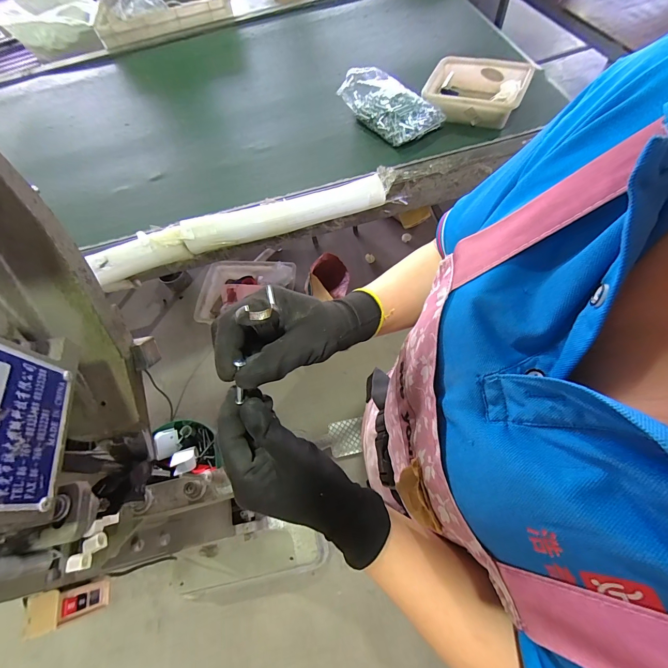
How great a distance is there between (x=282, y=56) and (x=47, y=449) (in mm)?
1433

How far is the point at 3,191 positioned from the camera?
0.168 m

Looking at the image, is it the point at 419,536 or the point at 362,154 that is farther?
the point at 362,154

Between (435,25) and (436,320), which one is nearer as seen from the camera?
(436,320)

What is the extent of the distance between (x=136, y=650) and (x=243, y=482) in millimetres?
1495

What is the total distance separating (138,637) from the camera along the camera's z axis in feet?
3.781

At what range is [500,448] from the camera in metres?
0.171

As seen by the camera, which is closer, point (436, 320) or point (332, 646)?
point (436, 320)

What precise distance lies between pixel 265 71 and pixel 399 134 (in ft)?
2.048

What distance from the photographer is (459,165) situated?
0.774 m

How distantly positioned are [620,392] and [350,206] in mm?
701

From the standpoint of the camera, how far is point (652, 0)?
142.4 cm

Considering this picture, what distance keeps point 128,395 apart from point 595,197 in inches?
12.45

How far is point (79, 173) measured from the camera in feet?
3.159

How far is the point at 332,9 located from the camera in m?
1.290

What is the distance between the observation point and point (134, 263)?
0.769 meters

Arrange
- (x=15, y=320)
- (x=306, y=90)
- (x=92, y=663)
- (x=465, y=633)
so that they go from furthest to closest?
1. (x=92, y=663)
2. (x=306, y=90)
3. (x=465, y=633)
4. (x=15, y=320)

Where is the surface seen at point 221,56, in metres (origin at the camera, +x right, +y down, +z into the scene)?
(-0.416, -1.025, 1.194)

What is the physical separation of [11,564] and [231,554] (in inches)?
48.54

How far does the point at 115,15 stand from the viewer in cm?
139.5

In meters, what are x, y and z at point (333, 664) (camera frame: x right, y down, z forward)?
(-0.003, 1.078, 1.058)

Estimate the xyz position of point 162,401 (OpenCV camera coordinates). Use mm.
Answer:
(-798, 313, 1503)

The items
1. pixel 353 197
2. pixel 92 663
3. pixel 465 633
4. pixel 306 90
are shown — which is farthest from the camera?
pixel 92 663
